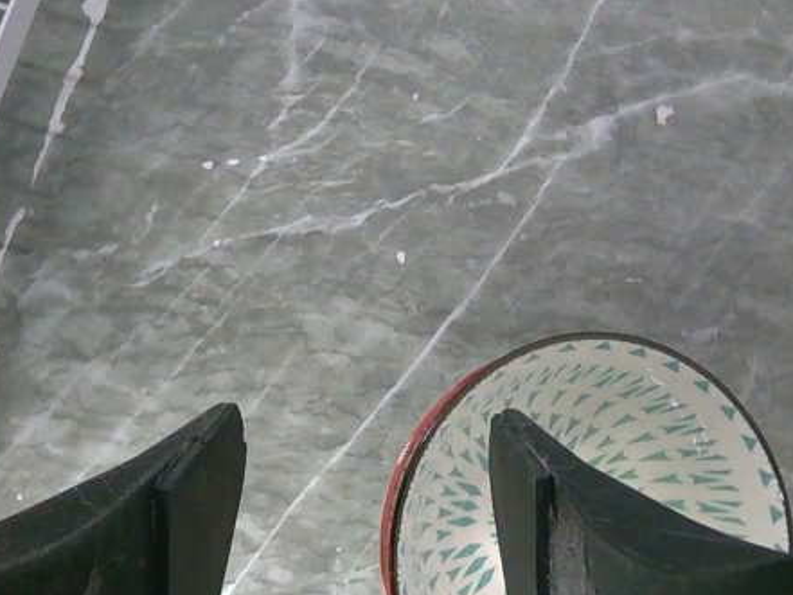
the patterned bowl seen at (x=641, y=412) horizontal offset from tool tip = Right: 7.8 centimeters.
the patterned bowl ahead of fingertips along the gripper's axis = 3.7 centimeters.
